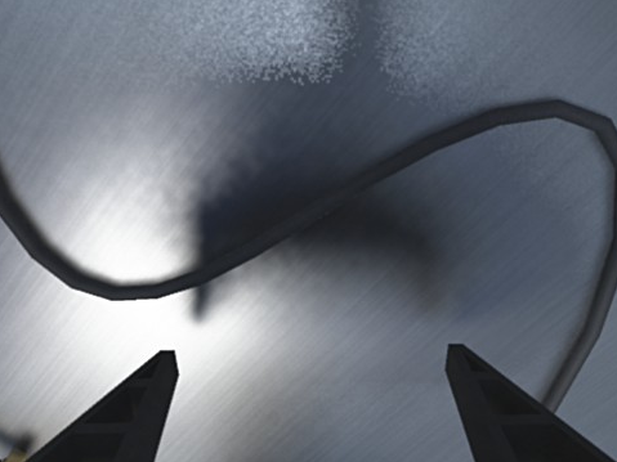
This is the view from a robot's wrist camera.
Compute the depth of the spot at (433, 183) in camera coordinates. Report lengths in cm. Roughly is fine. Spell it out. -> thirteen centimetres
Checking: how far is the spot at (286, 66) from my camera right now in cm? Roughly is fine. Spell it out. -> twelve centimetres
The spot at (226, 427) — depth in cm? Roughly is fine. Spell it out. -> seventeen centimetres
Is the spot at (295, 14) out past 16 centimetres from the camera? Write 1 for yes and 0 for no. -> 0
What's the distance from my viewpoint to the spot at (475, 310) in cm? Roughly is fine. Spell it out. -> fifteen centimetres
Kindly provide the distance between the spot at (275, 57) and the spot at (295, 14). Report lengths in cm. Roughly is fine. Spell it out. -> one centimetre
